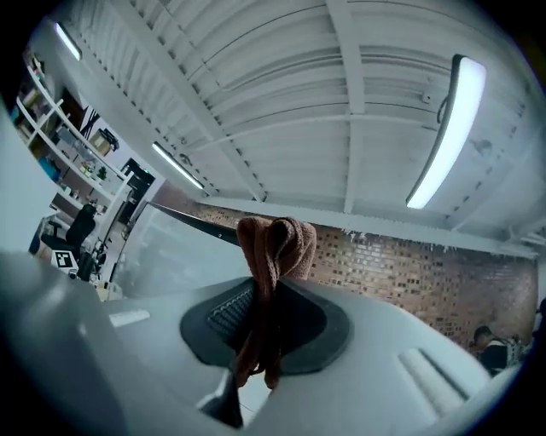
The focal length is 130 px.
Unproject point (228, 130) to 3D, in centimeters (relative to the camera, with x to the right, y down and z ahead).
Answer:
(-53.3, -108.7, 137.7)

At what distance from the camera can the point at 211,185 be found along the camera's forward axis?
2.61 m

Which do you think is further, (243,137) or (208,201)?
(208,201)

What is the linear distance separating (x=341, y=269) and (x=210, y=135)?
7.032 feet

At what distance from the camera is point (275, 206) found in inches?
77.19

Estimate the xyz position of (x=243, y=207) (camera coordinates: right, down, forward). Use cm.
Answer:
(-47.9, -18.6, 219.8)

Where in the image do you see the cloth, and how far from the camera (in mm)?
(275, 248), 102 mm

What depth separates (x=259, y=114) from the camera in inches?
43.02

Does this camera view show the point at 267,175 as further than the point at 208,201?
No

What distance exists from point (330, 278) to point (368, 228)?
74.8 centimetres

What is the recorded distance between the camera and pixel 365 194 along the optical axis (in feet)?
4.61

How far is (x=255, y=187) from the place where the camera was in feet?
6.71

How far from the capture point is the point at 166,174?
7.831 ft

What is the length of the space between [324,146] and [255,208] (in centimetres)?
135.4

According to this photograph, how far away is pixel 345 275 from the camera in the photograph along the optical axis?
1217mm

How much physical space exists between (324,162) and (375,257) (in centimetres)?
121.8

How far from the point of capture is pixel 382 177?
1.11 meters

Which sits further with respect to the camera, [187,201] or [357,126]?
[187,201]
